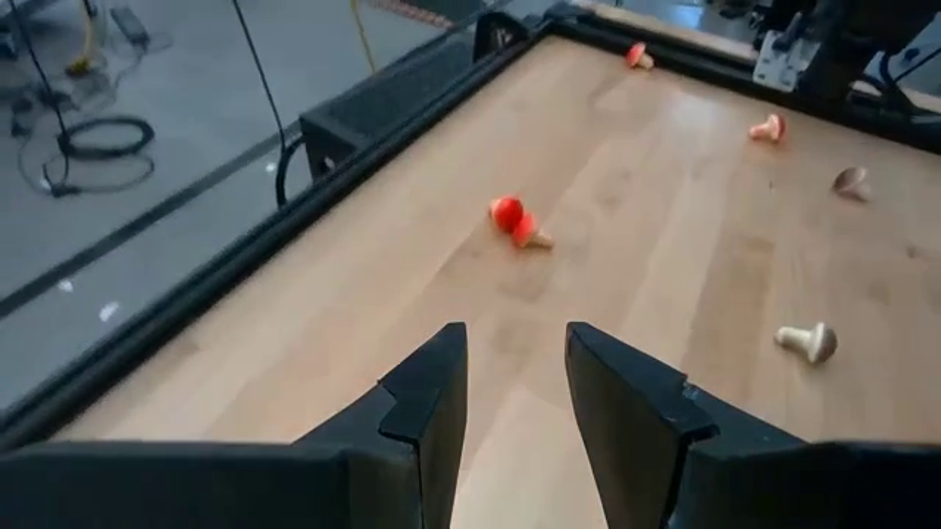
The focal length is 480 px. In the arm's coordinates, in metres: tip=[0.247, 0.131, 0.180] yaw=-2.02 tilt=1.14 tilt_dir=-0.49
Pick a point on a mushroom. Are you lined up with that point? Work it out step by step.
Mushroom: pixel (812, 343)
Where the gripper would land, going straight down: below the picture
Offset right in the picture ≈ 0.243 m
Offset up in the picture ≈ 0.136 m
Picture right, in the arm's axes = (cos(yaw), sin(yaw)) = (cos(-2.02), sin(-2.02)) = (-0.434, -0.901)
Picture up, in the arm's axes = (-sin(yaw), cos(yaw)) = (0.901, -0.434)
Move = offset right × picture right + offset up × picture up = 0.243 × (-0.434, -0.901) + 0.136 × (0.901, -0.434) = (0.017, -0.278) m
Goal = tip + move = (0.247, 0.131) + (0.017, -0.278) = (0.264, -0.147) m
Distance to move = √(0.017² + (-0.278)²) = 0.279 m
Lined up (within 0.02 m)? 0.279 ≥ 0.02, so no
